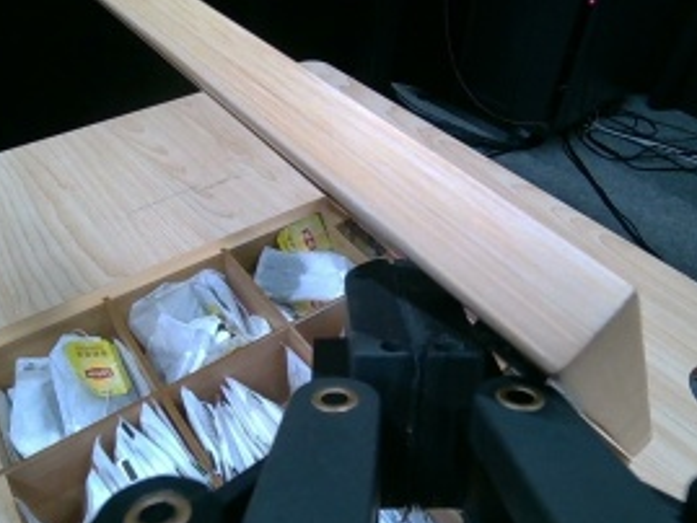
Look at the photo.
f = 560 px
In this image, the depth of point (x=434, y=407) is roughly 7.9 cm.
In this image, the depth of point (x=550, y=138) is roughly 182.7 cm.
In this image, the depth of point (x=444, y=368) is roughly 7.8 cm.
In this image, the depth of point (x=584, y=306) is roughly 7.3 cm.
